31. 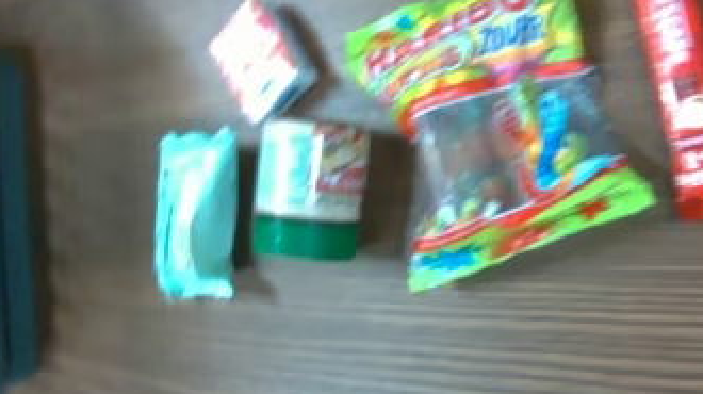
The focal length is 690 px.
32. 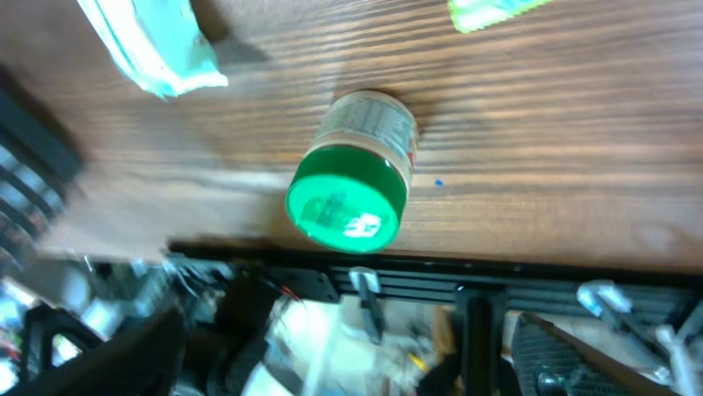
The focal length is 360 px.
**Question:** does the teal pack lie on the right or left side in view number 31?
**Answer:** left

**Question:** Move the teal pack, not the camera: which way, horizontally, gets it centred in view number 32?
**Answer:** left

